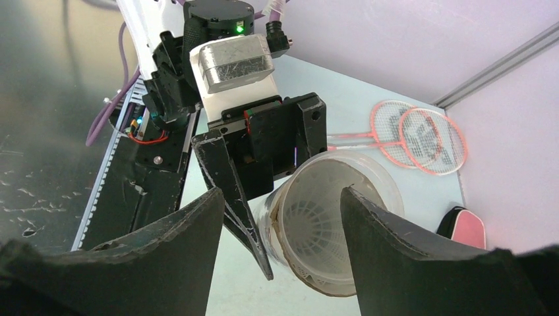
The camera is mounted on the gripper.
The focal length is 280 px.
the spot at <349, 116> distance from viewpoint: 71.7 cm
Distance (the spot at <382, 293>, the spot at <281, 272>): 45.6 cm
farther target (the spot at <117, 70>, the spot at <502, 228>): The spot at <502, 228>
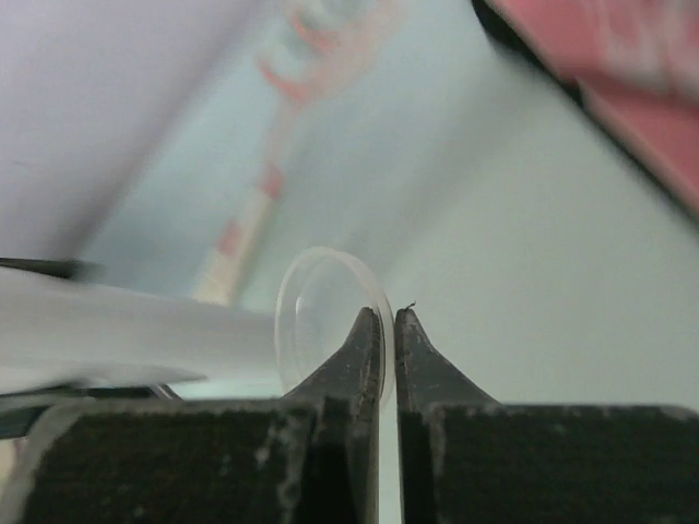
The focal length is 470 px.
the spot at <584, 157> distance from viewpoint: 47.1 cm
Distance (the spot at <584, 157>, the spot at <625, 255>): 11.6 cm
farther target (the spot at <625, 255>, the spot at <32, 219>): The spot at <32, 219>
